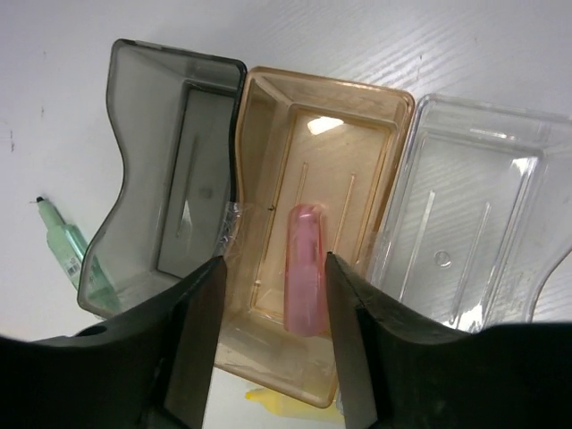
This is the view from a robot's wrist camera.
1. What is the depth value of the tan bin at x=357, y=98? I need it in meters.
roughly 0.170 m
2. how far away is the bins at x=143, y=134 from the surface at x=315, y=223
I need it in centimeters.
roughly 12.4 cm
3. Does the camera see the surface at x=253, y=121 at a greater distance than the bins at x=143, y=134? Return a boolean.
false
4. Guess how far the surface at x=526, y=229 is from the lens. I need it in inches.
roughly 8.2 in
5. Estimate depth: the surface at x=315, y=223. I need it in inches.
roughly 8.3 in
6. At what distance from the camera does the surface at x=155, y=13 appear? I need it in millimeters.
roughly 255 mm
